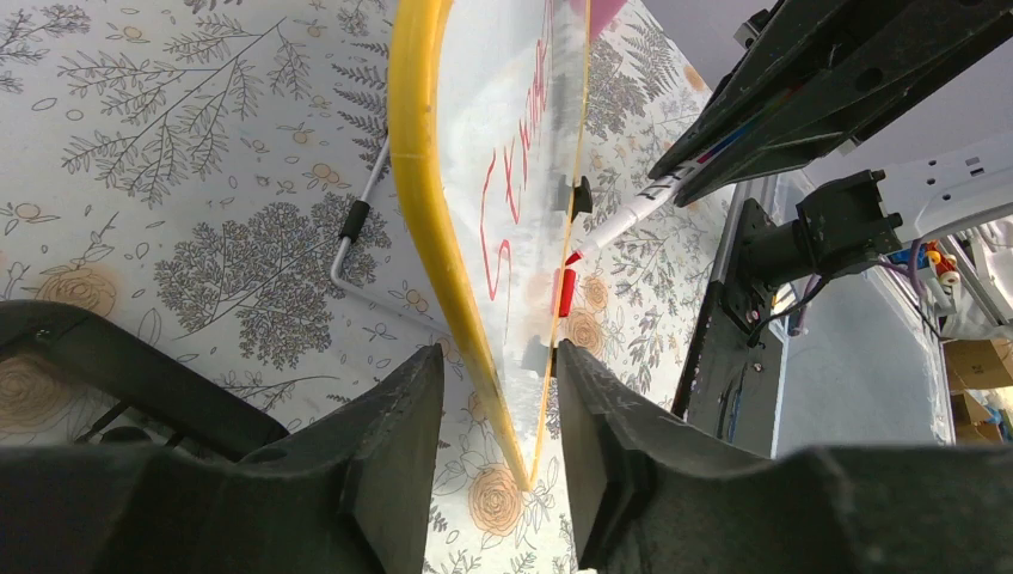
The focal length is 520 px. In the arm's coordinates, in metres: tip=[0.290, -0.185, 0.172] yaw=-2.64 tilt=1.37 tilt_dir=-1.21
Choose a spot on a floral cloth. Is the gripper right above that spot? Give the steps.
Floral cloth: pixel (195, 113)
Spot straight below the gripper: (333, 437)
Offset right in the image ~ -0.105 m
Offset up in the image ~ 0.165 m
Image right, in the arm's axes = (cos(yaw), sin(yaw)) = (cos(-2.64), sin(-2.64)) = (-0.877, -0.481)
Image up, in the arm's axes = (-sin(yaw), cos(yaw)) = (0.481, -0.877)
Move = offset right * image right + offset up * image up = -0.105 * (-0.877, -0.481) + 0.165 * (0.481, -0.877) = (0.171, -0.094) m
New position = tip + move = (0.290, -0.185) + (0.171, -0.094) = (0.461, -0.279) m
Distance to move = sqrt(0.171**2 + (-0.094)**2) = 0.195 m
Lined up (within 0.02 m)? 0.195 >= 0.02, so no
